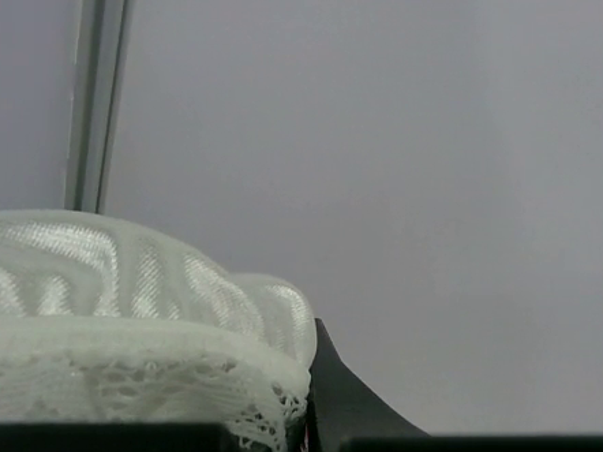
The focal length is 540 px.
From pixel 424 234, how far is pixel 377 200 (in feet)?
0.177

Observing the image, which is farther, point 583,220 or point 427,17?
point 583,220

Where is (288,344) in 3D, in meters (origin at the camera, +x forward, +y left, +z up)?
(0.122, 0.003, -0.027)

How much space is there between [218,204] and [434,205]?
0.201m

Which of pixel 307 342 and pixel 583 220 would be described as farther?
pixel 583 220

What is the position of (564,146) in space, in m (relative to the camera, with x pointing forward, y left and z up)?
(0.424, -0.207, 0.062)

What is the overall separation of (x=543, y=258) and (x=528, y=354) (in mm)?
113

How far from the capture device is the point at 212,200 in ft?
1.690

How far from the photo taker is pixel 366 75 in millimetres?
427

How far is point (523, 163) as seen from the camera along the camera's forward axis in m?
0.437

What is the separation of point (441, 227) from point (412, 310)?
3.89 inches

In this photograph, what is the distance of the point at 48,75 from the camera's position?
41.9 centimetres

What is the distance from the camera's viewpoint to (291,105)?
1.480ft

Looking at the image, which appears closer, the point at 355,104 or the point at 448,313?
the point at 355,104

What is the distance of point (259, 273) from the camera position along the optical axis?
549 mm

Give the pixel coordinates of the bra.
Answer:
(64,305)

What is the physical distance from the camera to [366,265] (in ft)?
1.688

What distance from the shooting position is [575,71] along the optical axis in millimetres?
398
